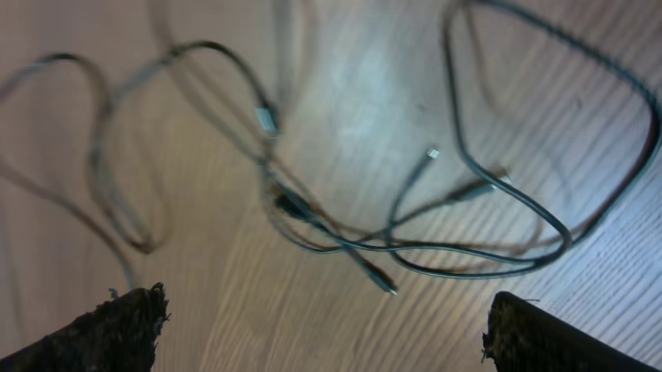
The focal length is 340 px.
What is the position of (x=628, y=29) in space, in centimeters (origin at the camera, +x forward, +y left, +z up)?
(20.2, -18.2, 9.4)

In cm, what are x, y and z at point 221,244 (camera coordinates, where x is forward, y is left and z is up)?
(37.8, 12.0, -6.8)

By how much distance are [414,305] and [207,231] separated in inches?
9.23

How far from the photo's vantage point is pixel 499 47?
22.6cm

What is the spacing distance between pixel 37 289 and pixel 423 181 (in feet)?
2.15

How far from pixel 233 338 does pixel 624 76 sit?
46.5cm

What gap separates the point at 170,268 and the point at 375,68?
34.9 centimetres

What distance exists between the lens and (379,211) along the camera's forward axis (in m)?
0.30

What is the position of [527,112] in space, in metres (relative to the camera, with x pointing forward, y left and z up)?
(0.235, -0.140, 0.051)

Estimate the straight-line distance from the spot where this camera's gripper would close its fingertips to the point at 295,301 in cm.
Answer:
29.5

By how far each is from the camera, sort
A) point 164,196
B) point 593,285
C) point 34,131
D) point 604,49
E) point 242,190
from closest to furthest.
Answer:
point 604,49 < point 593,285 < point 242,190 < point 164,196 < point 34,131

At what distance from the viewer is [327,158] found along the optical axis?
0.30 m

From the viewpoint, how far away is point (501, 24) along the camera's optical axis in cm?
22.1

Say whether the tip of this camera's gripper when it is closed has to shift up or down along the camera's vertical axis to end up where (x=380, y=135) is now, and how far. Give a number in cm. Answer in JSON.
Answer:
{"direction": "up", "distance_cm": 7.4}

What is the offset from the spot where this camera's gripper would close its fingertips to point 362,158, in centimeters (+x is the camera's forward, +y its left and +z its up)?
(19.2, -2.9, 5.7)

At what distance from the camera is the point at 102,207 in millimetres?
424

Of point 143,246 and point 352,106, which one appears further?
point 143,246

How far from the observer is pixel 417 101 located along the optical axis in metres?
0.26

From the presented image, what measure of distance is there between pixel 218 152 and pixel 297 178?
87 mm

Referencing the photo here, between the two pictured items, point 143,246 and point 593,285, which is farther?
point 143,246

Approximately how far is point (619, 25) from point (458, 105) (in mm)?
100

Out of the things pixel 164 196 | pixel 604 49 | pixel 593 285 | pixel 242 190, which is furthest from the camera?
pixel 164 196

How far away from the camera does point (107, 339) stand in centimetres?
7.2

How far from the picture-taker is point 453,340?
323 millimetres

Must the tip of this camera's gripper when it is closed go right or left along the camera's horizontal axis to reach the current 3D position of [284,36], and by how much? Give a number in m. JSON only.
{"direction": "left", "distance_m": 0.035}

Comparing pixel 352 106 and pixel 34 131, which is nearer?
pixel 352 106

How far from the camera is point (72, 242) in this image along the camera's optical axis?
473mm
